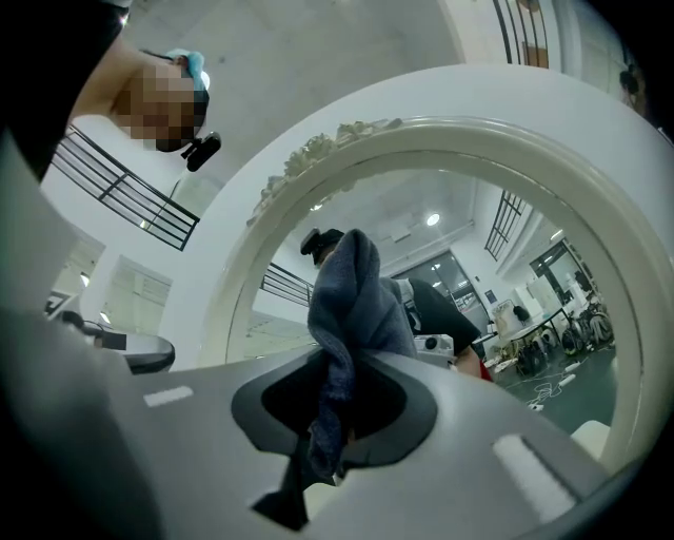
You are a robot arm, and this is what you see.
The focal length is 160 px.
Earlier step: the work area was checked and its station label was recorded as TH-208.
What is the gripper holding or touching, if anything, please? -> A dark blue cloth
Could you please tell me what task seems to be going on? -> Wiping a mirror
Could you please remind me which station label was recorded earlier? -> The station label recorded earlier was TH-208.
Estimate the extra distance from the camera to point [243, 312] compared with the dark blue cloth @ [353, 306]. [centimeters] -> Close to 13.6 centimetres.
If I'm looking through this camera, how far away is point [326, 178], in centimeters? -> Close to 24.8 centimetres.
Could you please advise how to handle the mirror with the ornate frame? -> Touch it gently and avoid pressing hard on the glass or the raised decoration on the frame.
